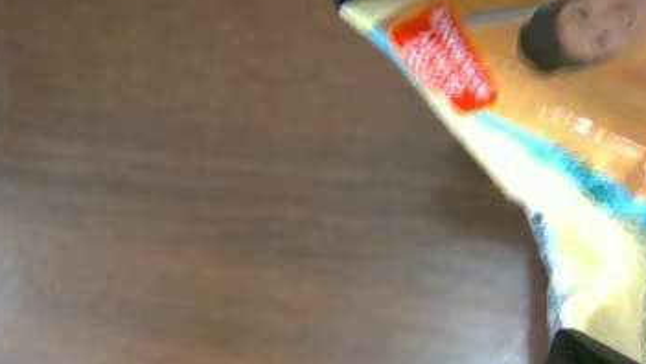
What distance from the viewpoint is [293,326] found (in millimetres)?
234

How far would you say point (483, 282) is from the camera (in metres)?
0.220

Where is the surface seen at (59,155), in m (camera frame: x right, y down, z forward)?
(-0.093, -0.009, 0.202)

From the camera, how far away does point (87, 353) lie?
24.6 cm

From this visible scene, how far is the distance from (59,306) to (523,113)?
190 mm

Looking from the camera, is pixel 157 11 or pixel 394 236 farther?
pixel 394 236

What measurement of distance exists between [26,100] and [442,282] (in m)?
0.158

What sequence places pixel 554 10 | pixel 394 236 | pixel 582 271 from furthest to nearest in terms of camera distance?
pixel 394 236 > pixel 582 271 > pixel 554 10

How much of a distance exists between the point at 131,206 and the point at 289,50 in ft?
0.269

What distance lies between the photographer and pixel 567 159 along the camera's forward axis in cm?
14.4

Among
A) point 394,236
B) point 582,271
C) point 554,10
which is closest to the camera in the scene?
point 554,10

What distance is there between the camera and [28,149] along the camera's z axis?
201 millimetres

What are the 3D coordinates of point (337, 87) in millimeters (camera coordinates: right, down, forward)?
(4, -30, 187)

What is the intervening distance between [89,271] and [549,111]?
0.568 feet

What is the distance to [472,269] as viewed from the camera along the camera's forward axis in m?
0.217

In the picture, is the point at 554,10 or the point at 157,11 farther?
the point at 157,11

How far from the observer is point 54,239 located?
0.219 meters

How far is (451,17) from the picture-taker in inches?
5.68

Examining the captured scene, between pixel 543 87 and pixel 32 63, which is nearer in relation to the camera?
pixel 543 87

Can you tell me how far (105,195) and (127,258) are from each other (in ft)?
0.091

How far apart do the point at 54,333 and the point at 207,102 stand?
0.127m

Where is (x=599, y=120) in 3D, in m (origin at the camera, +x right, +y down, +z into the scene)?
(0.059, -0.014, 0.136)

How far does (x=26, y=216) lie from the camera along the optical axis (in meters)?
0.215
